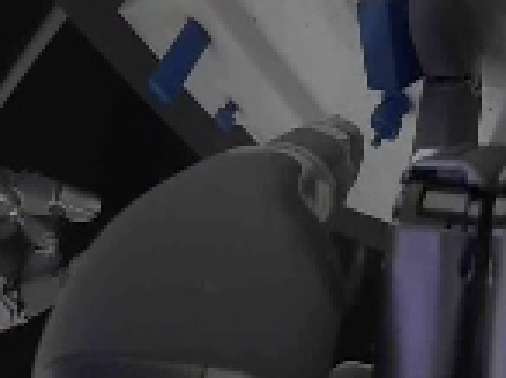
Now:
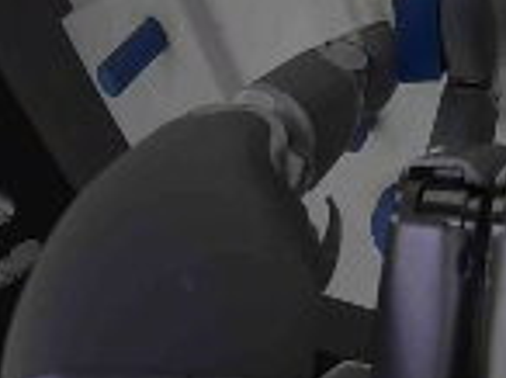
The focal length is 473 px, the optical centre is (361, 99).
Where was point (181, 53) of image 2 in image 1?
[225, 47]
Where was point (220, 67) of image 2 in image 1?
[260, 57]
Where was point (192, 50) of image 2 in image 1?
[232, 46]
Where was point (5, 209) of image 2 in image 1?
[92, 207]
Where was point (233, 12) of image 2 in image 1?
[265, 10]
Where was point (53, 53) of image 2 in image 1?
[122, 24]
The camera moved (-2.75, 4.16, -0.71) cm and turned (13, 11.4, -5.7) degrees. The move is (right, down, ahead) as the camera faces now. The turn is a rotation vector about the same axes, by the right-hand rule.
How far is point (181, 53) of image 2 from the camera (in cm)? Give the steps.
Match in image 1: (225, 47)
Lens distortion: too large to triangulate
Depth by eye ≈ 23.5 cm
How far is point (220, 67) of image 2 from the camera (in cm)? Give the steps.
Match in image 1: (260, 57)
Lens distortion: too large to triangulate
Depth by eye ≈ 23.4 cm
